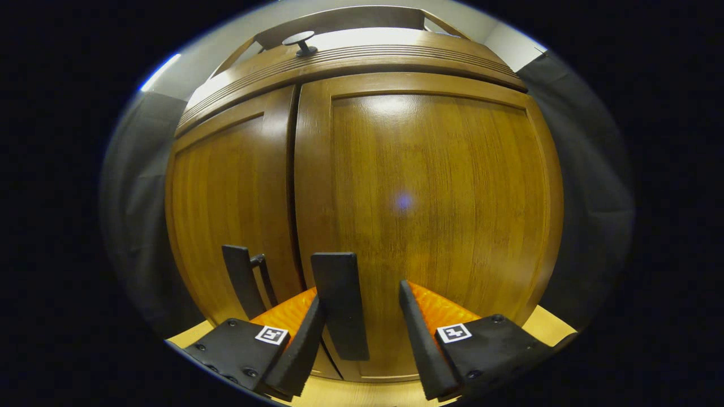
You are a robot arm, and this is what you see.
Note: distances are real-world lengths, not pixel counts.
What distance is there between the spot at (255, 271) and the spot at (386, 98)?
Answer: 23.3 cm
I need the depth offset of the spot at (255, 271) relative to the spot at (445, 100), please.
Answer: 3.1 cm
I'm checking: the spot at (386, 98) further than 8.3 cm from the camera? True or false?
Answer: true
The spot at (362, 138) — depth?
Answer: 13.8 cm
